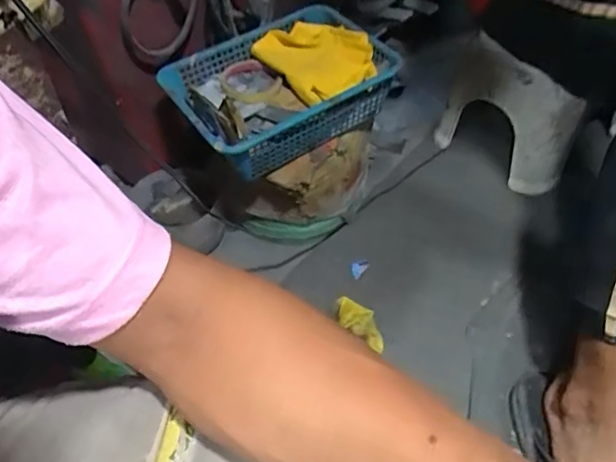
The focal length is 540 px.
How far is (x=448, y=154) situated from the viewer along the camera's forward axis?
1049mm

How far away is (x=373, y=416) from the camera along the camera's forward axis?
0.236m

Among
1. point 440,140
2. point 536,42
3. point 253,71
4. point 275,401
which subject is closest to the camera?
point 275,401

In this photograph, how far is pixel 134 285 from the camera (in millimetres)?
260

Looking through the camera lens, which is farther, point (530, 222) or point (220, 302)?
point (530, 222)

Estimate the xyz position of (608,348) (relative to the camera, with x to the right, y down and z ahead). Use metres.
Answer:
(0.323, 0.126, 0.580)

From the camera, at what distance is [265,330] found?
260 millimetres

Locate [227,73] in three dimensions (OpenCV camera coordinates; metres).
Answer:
(-0.127, -0.249, 0.852)

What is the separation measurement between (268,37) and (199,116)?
225 millimetres

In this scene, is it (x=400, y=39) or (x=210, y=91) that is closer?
(x=210, y=91)

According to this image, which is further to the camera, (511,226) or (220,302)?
(511,226)

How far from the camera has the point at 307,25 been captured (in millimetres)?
856

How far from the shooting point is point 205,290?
0.278m

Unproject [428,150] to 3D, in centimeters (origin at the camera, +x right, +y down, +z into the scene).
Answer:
(23.9, -16.0, 107.3)

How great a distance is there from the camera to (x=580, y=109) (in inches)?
33.35

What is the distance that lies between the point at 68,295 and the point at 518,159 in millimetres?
879

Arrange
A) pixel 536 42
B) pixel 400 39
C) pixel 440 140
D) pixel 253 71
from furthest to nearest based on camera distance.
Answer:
pixel 400 39 > pixel 440 140 > pixel 253 71 > pixel 536 42

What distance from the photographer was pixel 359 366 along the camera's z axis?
25.1cm

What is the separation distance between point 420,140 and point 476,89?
15.1 cm

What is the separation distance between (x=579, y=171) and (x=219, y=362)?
32.37 inches

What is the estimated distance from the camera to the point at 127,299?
259mm

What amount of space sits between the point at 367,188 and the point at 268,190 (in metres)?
0.241

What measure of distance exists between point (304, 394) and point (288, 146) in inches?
21.79
